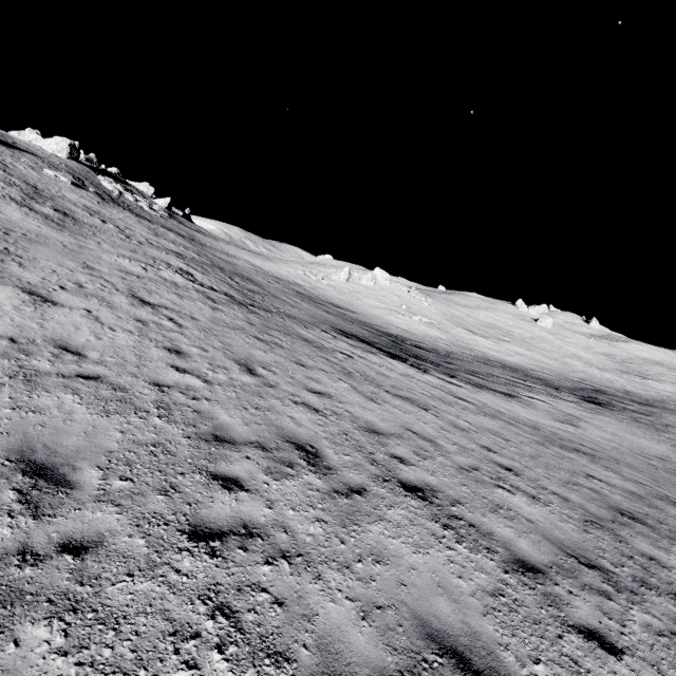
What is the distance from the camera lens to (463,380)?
65.6ft

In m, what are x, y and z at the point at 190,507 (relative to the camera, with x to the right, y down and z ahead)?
(-2.04, 2.35, 4.68)

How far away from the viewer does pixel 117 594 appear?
3.40 meters

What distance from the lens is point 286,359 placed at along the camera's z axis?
11992 millimetres

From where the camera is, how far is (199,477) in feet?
17.3

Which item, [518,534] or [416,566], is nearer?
[416,566]

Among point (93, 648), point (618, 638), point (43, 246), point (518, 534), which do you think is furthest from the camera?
point (43, 246)

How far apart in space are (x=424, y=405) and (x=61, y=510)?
10743 millimetres

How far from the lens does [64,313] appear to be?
9227 mm

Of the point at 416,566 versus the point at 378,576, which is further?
the point at 416,566

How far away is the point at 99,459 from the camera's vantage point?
16.2ft

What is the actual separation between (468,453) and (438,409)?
10.3 feet

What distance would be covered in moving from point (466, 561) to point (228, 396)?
5.77m

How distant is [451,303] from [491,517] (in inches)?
2667

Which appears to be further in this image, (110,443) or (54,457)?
(110,443)

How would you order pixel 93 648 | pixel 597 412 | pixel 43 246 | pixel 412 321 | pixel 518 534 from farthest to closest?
1. pixel 412 321
2. pixel 597 412
3. pixel 43 246
4. pixel 518 534
5. pixel 93 648

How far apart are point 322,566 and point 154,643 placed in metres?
2.02

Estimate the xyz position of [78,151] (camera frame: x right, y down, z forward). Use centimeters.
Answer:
(-3347, -2406, 4362)

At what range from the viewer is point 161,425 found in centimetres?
617

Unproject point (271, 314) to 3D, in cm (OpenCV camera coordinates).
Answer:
(-356, -128, 1825)

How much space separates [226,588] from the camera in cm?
379

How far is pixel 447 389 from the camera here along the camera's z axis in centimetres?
1630

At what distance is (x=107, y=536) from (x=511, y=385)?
25.7m
